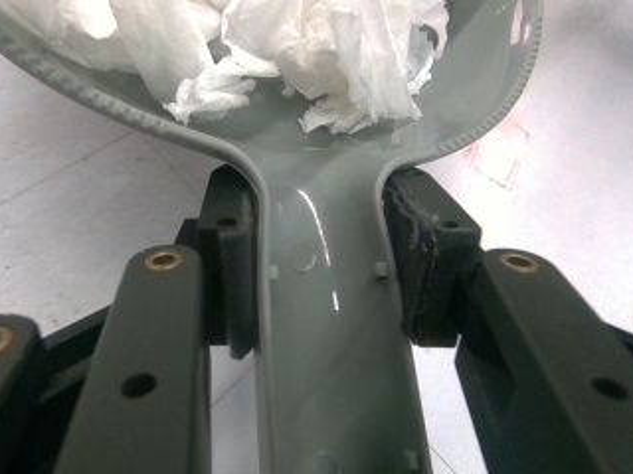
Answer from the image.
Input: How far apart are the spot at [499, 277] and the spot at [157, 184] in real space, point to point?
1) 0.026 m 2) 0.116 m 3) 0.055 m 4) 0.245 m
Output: 2)
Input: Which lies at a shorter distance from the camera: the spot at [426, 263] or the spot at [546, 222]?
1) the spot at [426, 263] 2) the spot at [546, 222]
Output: 1)
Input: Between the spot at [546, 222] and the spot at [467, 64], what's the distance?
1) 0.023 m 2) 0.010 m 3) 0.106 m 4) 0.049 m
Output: 3)
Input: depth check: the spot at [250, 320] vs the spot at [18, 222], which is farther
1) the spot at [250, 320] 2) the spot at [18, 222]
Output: 2)
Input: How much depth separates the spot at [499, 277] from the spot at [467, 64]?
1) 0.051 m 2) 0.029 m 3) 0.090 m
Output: 1)
